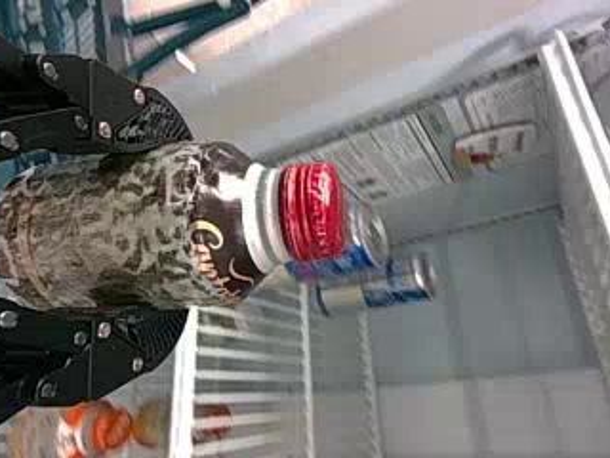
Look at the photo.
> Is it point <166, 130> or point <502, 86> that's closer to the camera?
Point <166, 130>
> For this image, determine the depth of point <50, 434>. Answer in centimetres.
Approximately 40.4 cm
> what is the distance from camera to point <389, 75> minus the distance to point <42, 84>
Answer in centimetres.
Approximately 17.9 cm
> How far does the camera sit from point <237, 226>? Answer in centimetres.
Approximately 11.9 cm
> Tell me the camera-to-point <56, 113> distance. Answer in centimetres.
Approximately 11.5 cm
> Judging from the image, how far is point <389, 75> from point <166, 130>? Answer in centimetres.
Approximately 19.3 cm
